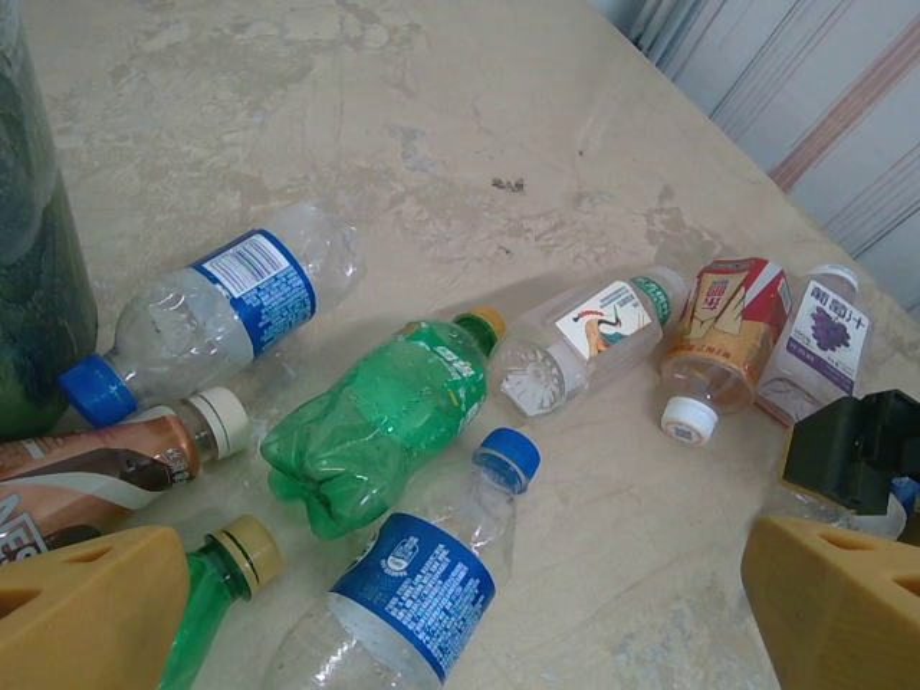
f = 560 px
The forward distance from the fingertips along the gripper's axis to the tan cap @ column 250, row 545 is 9.8 centimeters.
Of the white-labelled bottle @ column 209, row 316 and the green bottle @ column 347, row 452, the fingertips are closer to the green bottle.
Lining the jaws up with the tan cap @ column 250, row 545 requires a translation of 8.5 centimeters to the left and 10.3 centimeters down.
Measured from the camera, the brown bottle @ column 72, row 488 is 20.4 centimeters away.
Seen from the wrist camera, the brown bottle @ column 72, row 488 is offset from the fingertips by 14.2 centimeters to the left.
